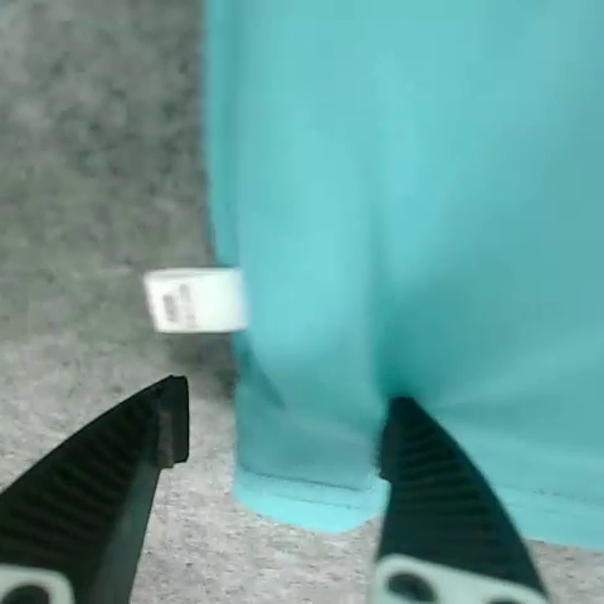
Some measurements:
The small white tag @ x=195, y=301: how wide?
Answer:
Roughly 1.7cm
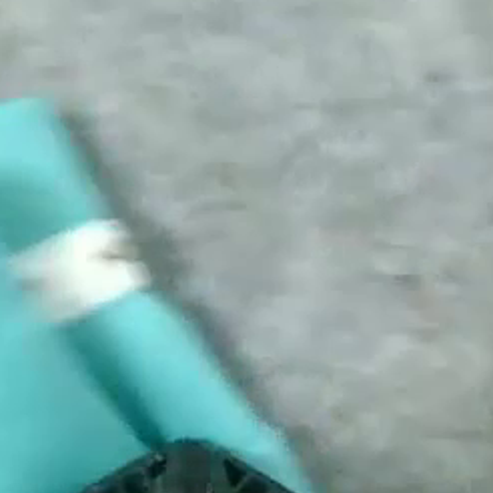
The label @ x=77, y=267: how wide?
Answer:
Roughly 1.5cm
